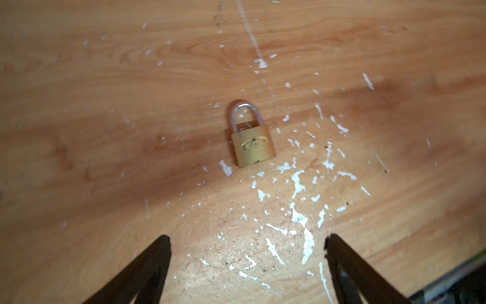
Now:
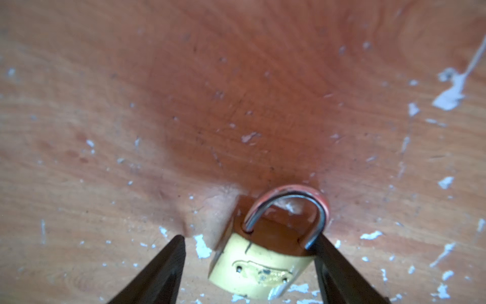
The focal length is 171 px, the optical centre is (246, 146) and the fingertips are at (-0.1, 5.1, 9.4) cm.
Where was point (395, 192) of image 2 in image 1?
[276, 97]
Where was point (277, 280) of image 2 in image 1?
[262, 142]
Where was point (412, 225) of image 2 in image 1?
[295, 105]
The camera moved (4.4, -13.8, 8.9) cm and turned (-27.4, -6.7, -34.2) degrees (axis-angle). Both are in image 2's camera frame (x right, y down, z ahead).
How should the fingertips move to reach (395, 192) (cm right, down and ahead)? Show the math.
Same point in image 1: (276, 97)
Lens distortion: small, but non-square pixels can throw off triangulation
Estimated depth ≈ 8.9 cm
Right of the camera = (x - centre x) × depth / focal length = (395 - 246) × 8.9 / 171 = 7.8 cm
Down from the camera = (y - centre y) × depth / focal length = (192 - 146) × 8.9 / 171 = 2.4 cm
Offset = (right, down, depth) - fingertips = (7.8, 2.4, 8.9) - (-0.1, 5.1, 9.4) = (7.9, -2.7, -0.5) cm
Is that point where the fingertips would close? no
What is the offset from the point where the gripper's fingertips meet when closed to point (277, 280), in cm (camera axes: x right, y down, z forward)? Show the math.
Same point in image 1: (262, 142)
Lens distortion: small
With the camera's turn undone = (262, 142) rotated by (27.4, 6.7, 34.2) degrees = (310, 75)
Shift in y = 75 - 280 = -205 px
Pixels from centre = 75 - 146 = -71 px
Depth = (focal length × move down - pixels from centre × move ahead) / shift = (171 × (-13.8) - (-71) × 8.9) / (-205) = (-2359.8 - (-631.9)) / (-205) = -1727.9 / (-205) = 8.4 cm
Right of the camera ≈ 1.5 cm
Down from the camera ≈ 6.2 cm
Offset = (right, down, depth) - fingertips = (1.5, 6.2, 8.4) - (-0.1, 5.1, 9.4) = (1.6, 1.1, -1.0) cm
Is that point where the fingertips would close? yes
